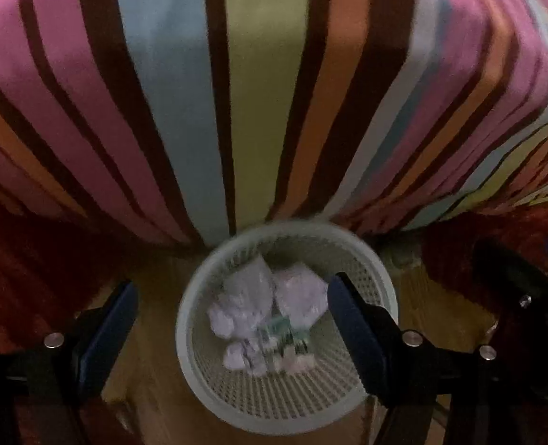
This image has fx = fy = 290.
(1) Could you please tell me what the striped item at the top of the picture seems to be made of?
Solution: Soft fabric
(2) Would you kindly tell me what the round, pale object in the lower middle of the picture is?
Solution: It is a small waste bin.
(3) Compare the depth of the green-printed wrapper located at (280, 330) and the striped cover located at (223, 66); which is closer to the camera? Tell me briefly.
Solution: Looks like the striped cover.
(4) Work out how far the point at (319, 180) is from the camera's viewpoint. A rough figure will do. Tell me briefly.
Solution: About 22cm from the camera.
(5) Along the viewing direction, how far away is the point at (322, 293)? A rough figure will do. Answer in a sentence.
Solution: I'd say 43cm.
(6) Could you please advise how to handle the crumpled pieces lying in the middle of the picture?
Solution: Pinch them gently from above.
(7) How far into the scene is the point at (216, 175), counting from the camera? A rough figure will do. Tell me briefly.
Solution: Estimated at 19cm.
